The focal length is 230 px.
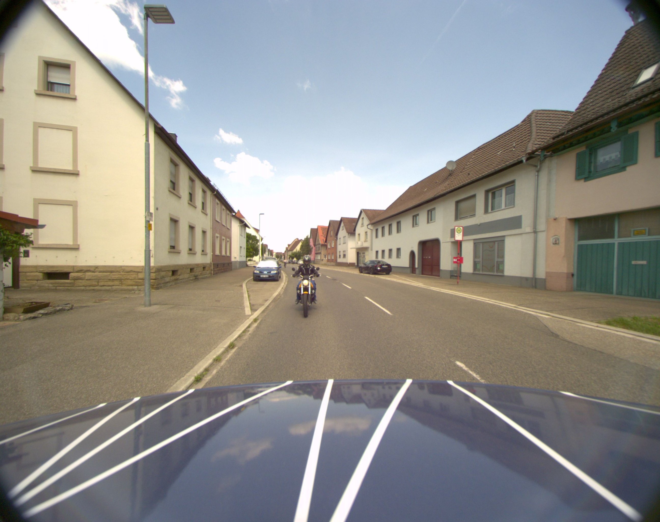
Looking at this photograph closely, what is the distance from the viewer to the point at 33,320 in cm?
520

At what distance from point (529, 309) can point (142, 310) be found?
11.1 meters

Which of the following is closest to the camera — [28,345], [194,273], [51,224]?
[28,345]

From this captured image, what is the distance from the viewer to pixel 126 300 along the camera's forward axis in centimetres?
857

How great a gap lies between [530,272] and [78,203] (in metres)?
19.3

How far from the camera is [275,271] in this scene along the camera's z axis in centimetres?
1606

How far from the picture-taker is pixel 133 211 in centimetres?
953

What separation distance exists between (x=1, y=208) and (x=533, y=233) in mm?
21370

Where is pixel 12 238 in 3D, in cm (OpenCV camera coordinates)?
(-677, -54, 492)

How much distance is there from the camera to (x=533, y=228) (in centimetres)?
1053

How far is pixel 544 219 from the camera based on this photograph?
1002 cm

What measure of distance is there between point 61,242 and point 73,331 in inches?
271

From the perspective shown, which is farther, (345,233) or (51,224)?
(345,233)

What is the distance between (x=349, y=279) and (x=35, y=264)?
1562cm

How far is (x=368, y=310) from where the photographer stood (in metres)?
7.37

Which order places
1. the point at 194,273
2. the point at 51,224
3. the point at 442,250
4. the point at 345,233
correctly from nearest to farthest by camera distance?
the point at 51,224 → the point at 194,273 → the point at 442,250 → the point at 345,233

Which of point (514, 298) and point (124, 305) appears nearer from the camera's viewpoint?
point (124, 305)

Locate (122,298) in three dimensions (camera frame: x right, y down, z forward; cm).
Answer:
(-799, 134, 886)

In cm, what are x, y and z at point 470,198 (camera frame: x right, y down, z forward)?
(873, -409, 1451)

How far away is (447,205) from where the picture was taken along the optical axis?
16.5m

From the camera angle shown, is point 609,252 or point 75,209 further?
point 75,209

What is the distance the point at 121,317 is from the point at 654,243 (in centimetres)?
1576

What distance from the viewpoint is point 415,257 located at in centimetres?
2125
